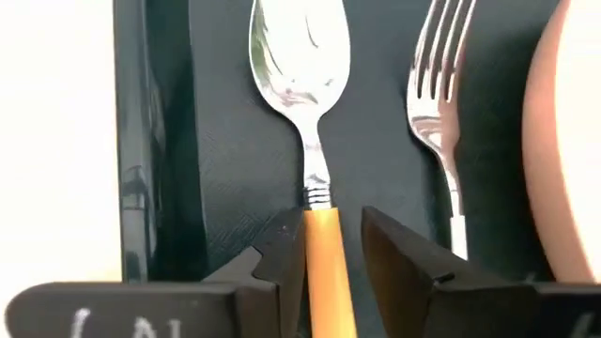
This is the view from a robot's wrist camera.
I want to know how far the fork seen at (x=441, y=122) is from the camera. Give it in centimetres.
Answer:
13
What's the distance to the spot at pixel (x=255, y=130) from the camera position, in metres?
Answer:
0.12
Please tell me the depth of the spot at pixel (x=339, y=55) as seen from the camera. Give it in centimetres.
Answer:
12
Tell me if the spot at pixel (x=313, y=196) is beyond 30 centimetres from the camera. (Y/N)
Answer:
N
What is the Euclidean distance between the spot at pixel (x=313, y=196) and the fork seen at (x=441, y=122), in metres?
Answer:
0.07
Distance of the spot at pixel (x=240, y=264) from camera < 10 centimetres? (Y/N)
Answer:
Y
